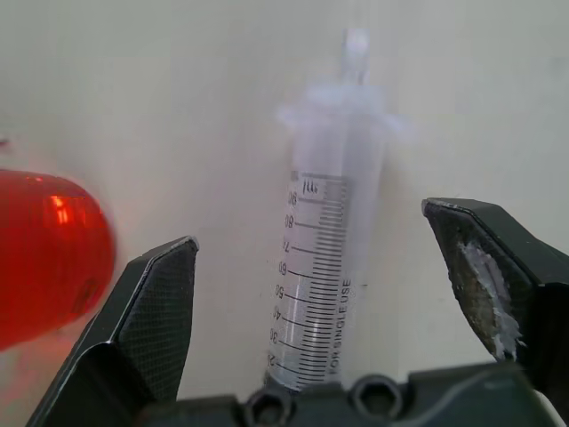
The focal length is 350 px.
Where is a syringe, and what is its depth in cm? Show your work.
Location: (329, 236)
Opposite edges: (288, 207), (374, 213)
Size in pixels = sqrt((374 - 288)**2 + (213 - 207)**2) = 86 px
Real size ~ 3.3 cm
Depth = focal length * real size / size in pixels = 350 * 3.3 / 86 = 13.4 cm
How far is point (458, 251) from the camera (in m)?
0.084
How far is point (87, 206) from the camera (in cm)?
16.7
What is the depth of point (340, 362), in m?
0.132
